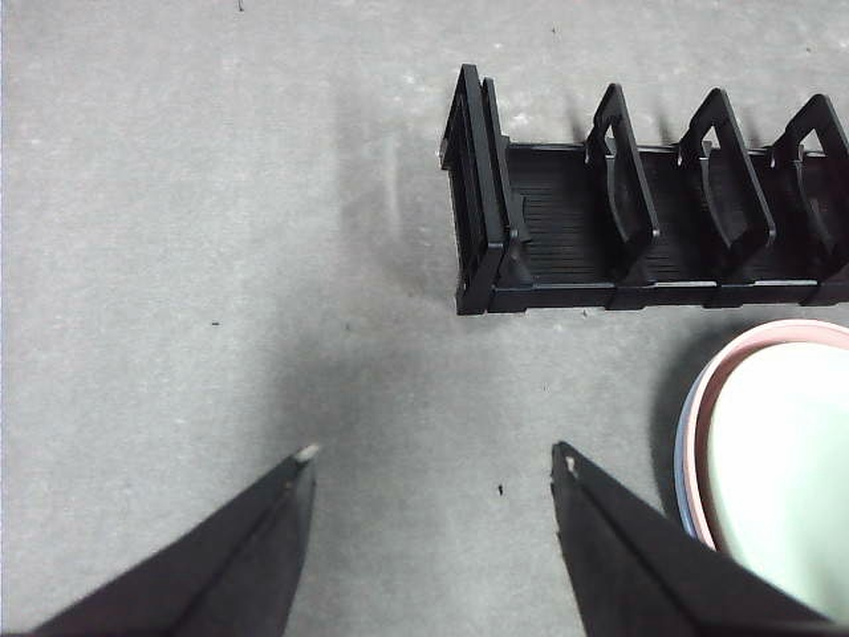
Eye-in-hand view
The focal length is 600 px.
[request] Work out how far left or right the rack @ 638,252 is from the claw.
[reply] Right by 112 mm
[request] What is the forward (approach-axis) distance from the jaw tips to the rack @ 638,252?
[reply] 220 mm
